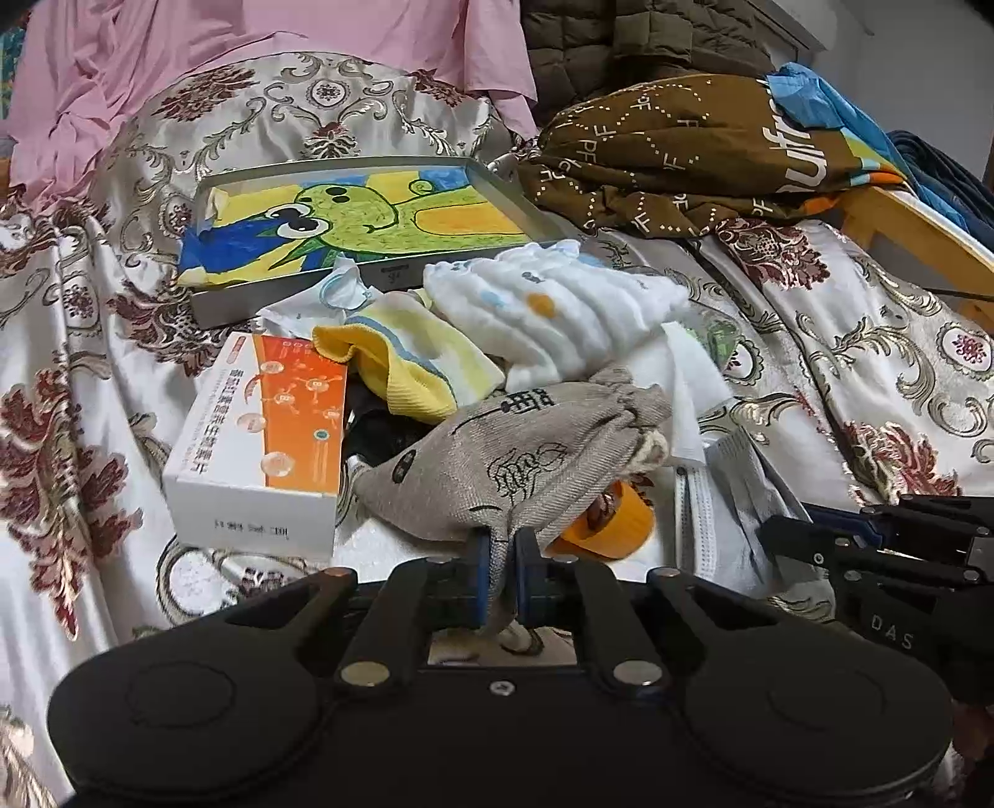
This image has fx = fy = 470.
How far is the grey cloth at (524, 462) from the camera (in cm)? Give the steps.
Real size: about 5.9 cm
Endpoints: (476, 404), (573, 520)
Size in pixels = sqrt((573 - 476)^2 + (520 - 404)^2) = 151 px
Depth = focal length * real size / size in pixels = 470 * 5.9 / 151 = 18.4 cm
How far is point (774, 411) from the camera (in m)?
0.312
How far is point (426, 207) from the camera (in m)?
0.484
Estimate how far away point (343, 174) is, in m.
0.479
